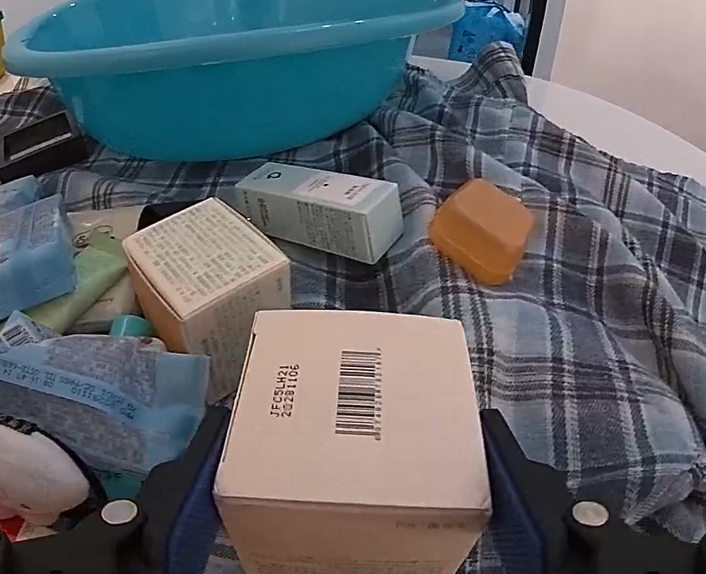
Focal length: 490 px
> Quick check: how far is the orange block at 483,231 from pixel 665,154 (centimeters)?
29.7
> Quick check: how far is pixel 397,89 from the white box at 353,435 (centimeters)?
32.0
> Quick check: how far is pixel 540,220 from pixel 103,532 (centimeters)?
23.4
> Quick check: how far is pixel 206,53 from pixel 653,393 (centimeters)?
23.4
> Compute the depth of pixel 111,126 in camera coordinates. I need it in centimeters.
26.8
